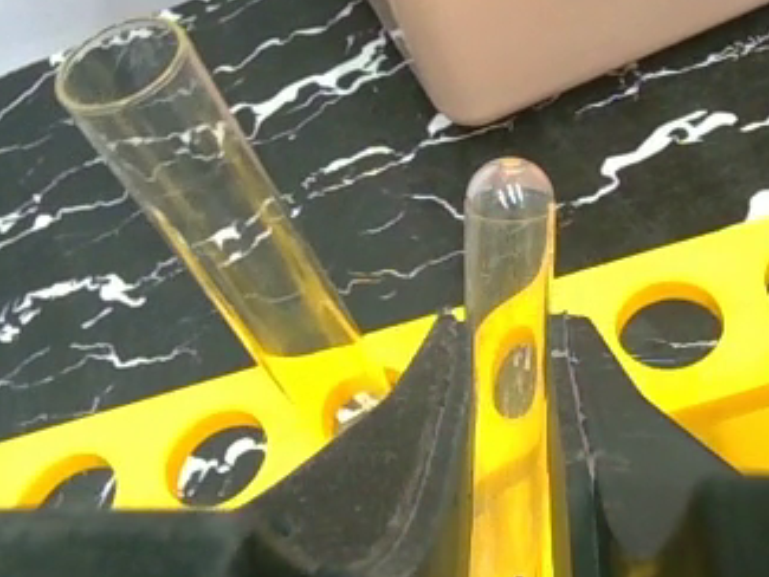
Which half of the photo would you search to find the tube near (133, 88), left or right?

left

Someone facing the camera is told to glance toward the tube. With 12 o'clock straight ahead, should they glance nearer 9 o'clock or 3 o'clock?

3 o'clock

